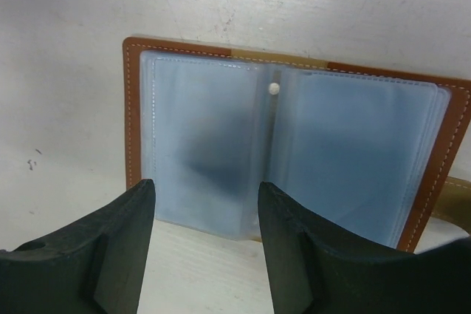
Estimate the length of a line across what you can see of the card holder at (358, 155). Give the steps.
Actual size ≈ 16.2 cm
Opposite edges: (125, 130), (448, 169)
Size in pixels = √((448 − 125)² + (169 − 130)²) = 325 px
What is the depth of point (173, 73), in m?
0.16
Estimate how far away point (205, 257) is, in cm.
20.7
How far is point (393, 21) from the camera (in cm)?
12.7
